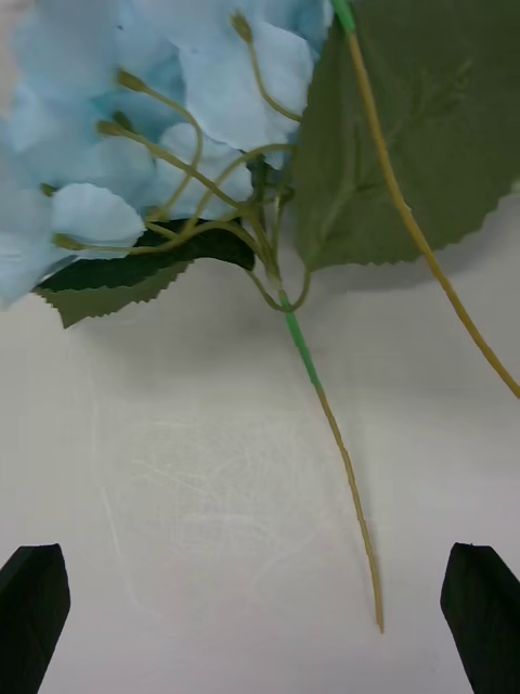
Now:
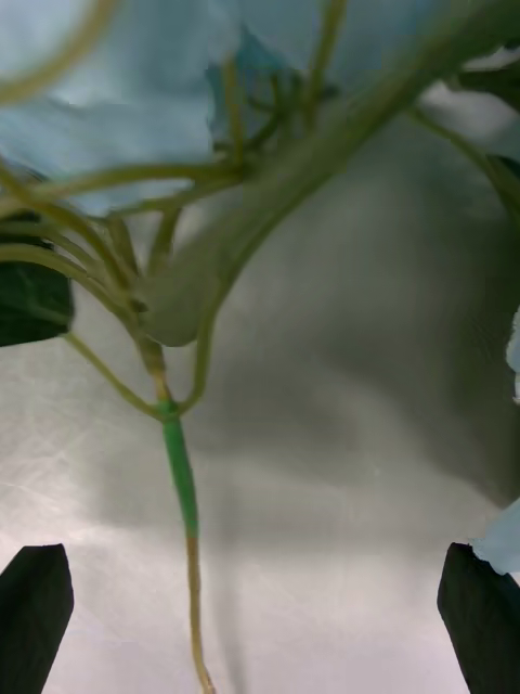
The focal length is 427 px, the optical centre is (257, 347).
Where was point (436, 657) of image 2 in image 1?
out of view
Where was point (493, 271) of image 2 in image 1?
out of view
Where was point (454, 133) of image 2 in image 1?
out of view
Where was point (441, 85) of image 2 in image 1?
out of view
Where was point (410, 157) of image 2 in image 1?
out of view
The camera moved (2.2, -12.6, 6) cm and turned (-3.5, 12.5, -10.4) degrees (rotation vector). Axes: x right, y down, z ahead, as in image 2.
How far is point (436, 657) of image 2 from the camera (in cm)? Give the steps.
Match in image 1: out of view, so can't triangulate
Depth ≈ 14.2 cm
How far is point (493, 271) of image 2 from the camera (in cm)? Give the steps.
Match in image 1: out of view, so can't triangulate
Depth ≈ 12.2 cm
